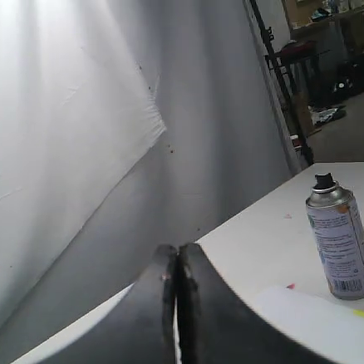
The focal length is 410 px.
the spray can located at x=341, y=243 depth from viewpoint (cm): 50.4
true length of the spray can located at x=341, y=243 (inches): 6.5
